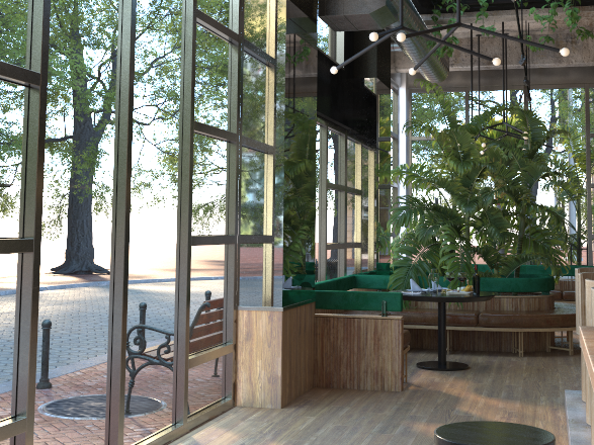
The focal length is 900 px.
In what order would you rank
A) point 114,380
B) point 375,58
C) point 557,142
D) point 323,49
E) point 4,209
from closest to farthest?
point 4,209
point 114,380
point 323,49
point 375,58
point 557,142

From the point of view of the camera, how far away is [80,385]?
502 cm

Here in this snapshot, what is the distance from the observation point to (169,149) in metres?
6.09

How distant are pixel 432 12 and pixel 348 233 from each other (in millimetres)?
2895

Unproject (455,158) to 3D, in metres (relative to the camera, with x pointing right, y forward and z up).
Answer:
(1.94, 10.93, 0.79)

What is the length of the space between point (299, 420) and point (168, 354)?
1.20 metres

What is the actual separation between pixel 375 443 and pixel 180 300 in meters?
1.62

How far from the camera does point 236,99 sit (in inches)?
284

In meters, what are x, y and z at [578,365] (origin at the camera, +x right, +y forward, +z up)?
(2.93, 9.48, -1.48)

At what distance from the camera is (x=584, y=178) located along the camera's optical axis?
14.4 m

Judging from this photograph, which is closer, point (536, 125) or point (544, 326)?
point (544, 326)

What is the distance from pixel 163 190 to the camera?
601 centimetres

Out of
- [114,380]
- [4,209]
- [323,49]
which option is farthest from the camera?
[323,49]

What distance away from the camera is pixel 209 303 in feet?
22.5

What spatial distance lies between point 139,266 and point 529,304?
613cm

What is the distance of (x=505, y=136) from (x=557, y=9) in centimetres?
340

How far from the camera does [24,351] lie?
14.5 ft

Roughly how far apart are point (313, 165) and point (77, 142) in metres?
3.43

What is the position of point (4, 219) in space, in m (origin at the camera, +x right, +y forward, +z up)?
(-1.38, 4.28, 0.02)

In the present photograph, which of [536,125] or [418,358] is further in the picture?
[536,125]

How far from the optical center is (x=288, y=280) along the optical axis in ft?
24.1

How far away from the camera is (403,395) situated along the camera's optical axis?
7.72m

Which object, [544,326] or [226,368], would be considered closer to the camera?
[226,368]
